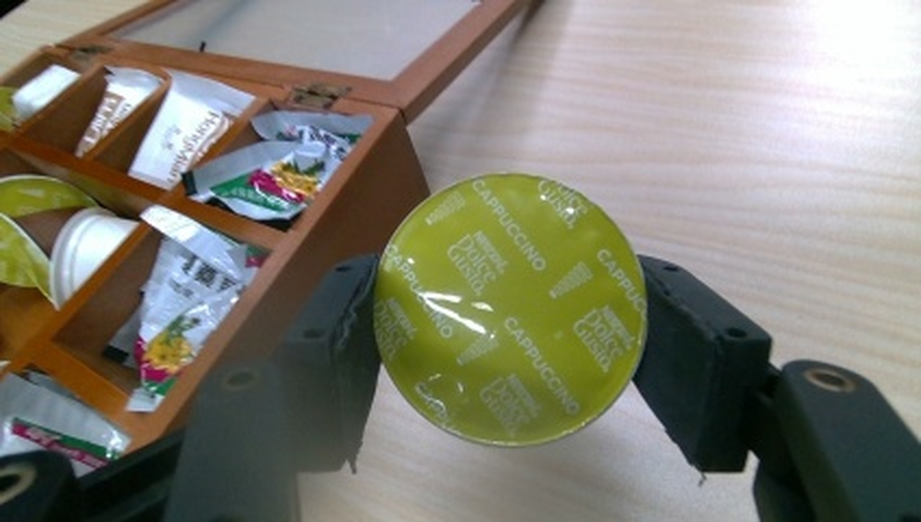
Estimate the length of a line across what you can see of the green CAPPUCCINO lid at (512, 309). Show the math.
Physical size ≈ 4.9 cm
Endpoints: (374, 309), (644, 309)
Size in pixels = 644 - 374 = 270 px
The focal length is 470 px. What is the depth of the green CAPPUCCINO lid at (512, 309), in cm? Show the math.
Depth = focal length · physical size / size in pixels = 470 · 4.9 / 270 = 8.5 cm
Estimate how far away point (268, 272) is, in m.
0.148
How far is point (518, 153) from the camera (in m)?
0.226
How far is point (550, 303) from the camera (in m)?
0.082
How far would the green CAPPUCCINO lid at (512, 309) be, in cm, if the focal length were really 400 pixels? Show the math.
Depth = focal length · physical size / size in pixels = 400 · 4.9 / 270 = 7.3 cm
